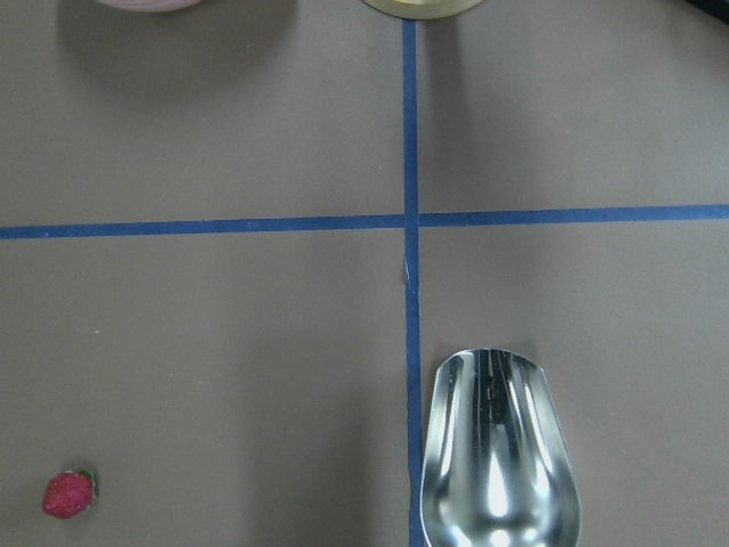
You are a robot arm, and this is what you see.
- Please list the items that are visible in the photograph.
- A shiny metal scoop-like object, a small red strawberry-like item, blue tape lines, and partial pink, yellowish and black objects at the top edge
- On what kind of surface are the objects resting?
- The objects rest on a flat, grey-brown surface marked with crossing lines of blue tape.
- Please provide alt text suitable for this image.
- A shiny metal object and a small red berry-like item lie on a surface divided by blue tape.
- How much distance lies between the scoop at (x=496, y=456) and the point at (x=595, y=222), point to point?
- Approx. 177 mm.
- From the camera's point of view, is the scoop at (x=496, y=456) more than 200 mm away?
- Yes.
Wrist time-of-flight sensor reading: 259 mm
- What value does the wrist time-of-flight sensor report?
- 259 mm
